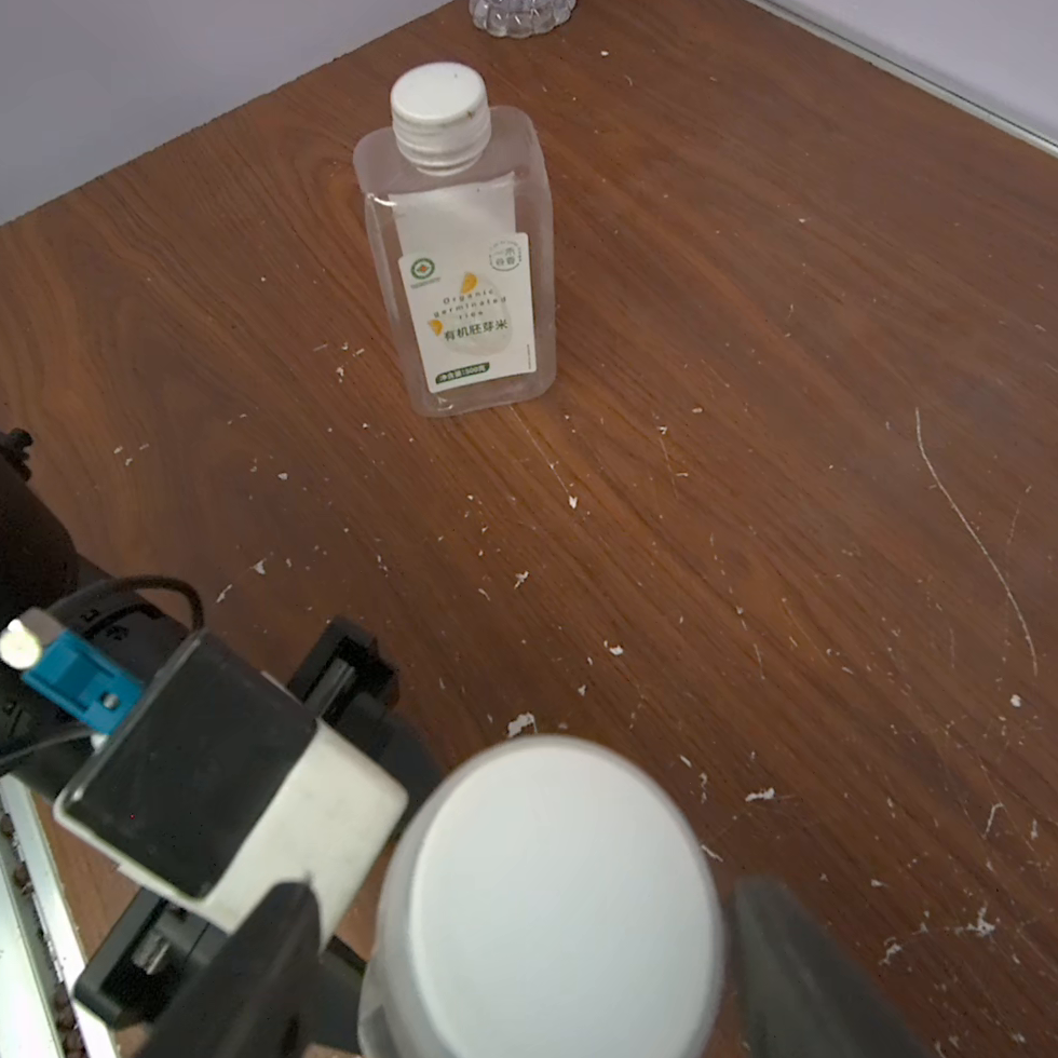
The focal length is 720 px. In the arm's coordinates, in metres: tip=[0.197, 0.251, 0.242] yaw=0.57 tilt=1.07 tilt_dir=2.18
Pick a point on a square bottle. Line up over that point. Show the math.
Square bottle: pixel (457, 282)
Where the gripper would land: (528, 1006)
Offset right in the image ≈ -0.027 m
Offset up in the image ≈ 0.261 m
Image right, in the arm's axes = (cos(yaw), sin(yaw)) = (cos(0.57), sin(0.57)) = (0.842, 0.540)
Image up, in the arm's axes = (-sin(yaw), cos(yaw)) = (-0.540, 0.842)
Move = offset right × image right + offset up × image up = -0.027 × (0.842, 0.540) + 0.261 × (-0.540, 0.842) = (-0.164, 0.205) m
New position = tip + move = (0.197, 0.251) + (-0.164, 0.205) = (0.033, 0.456) m
Length of the move = √((-0.164)² + 0.205²) = 0.263 m
Lined up already (within 0.02 m)? 0.263 ≥ 0.02, so no
